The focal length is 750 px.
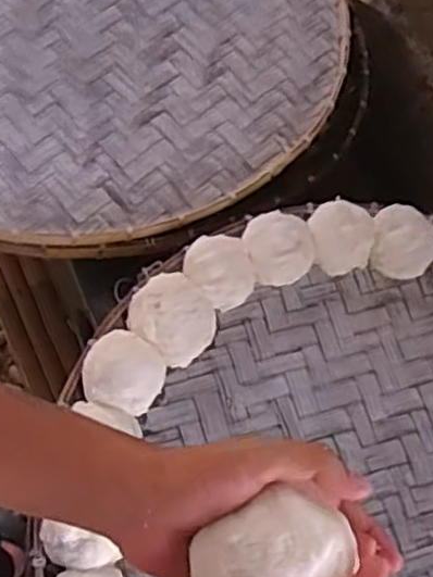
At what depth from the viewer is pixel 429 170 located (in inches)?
45.91

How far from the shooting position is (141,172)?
879 mm

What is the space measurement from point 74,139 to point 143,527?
58.8 centimetres

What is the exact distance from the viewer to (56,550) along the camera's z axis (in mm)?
728

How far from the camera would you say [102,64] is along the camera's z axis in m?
0.93

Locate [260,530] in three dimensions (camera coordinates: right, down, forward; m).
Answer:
(0.021, 0.122, 0.381)

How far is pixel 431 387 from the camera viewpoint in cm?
88.2

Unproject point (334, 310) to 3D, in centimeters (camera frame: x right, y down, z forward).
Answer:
(13.3, 2.5, 88.6)

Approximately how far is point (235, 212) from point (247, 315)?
121 millimetres

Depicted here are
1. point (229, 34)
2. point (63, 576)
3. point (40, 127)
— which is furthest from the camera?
point (229, 34)

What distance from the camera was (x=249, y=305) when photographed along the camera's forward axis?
86.1 centimetres

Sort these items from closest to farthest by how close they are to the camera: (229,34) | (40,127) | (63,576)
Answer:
(63,576)
(40,127)
(229,34)

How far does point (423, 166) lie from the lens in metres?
1.17

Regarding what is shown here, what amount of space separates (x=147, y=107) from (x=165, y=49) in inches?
3.82

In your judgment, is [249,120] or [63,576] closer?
[63,576]

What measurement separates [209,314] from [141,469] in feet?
1.36

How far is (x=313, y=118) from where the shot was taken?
37.52 inches

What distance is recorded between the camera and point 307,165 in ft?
3.11

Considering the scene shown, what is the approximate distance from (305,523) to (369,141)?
90.5cm

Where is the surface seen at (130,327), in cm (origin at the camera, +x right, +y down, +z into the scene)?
(-9.3, 4.2, 79.4)

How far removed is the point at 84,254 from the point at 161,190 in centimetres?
11.9

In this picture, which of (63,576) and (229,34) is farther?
(229,34)

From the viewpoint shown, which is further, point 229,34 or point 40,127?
point 229,34
